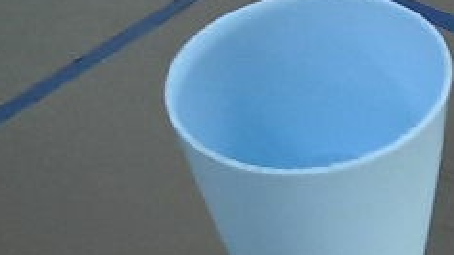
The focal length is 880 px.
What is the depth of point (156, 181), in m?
0.33
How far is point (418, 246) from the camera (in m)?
0.26
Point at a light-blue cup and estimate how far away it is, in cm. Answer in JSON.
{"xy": [311, 175], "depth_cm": 21.1}
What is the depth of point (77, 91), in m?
0.37
